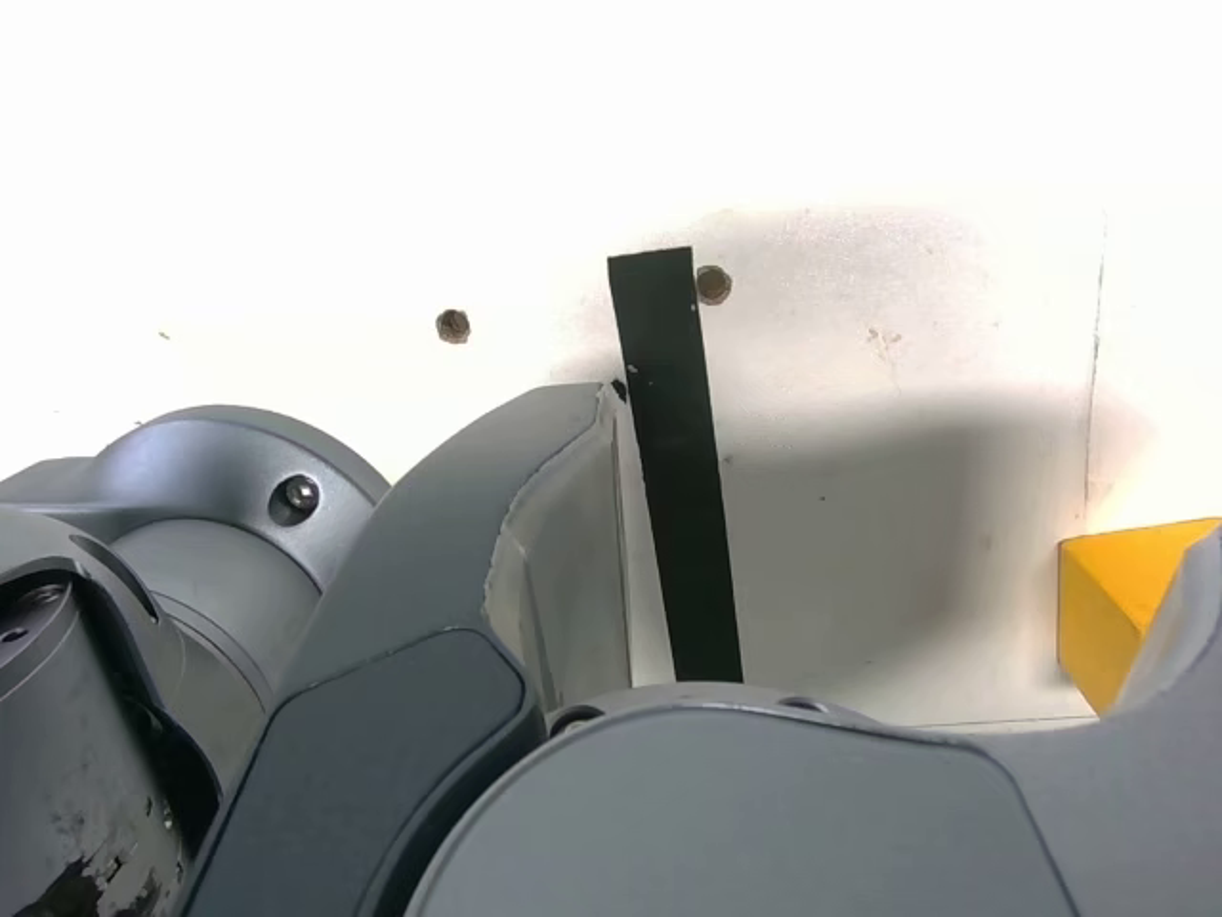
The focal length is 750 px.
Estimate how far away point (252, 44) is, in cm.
16.4
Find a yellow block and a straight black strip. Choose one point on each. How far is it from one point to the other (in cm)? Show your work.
Yellow block: pixel (1117, 574), depth ≈ 18.1 cm
Straight black strip: pixel (655, 281), depth ≈ 17.7 cm
Difference across the image ≈ 13.4 cm
Depth difference = 18.1 - 17.7 = 0.4 cm
Total distance = sqrt(difference across the image^2 + depth difference^2) = sqrt(13.4^2 + 0.4^2) = 13.4 cm
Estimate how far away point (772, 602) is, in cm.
21.2
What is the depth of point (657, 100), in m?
0.16
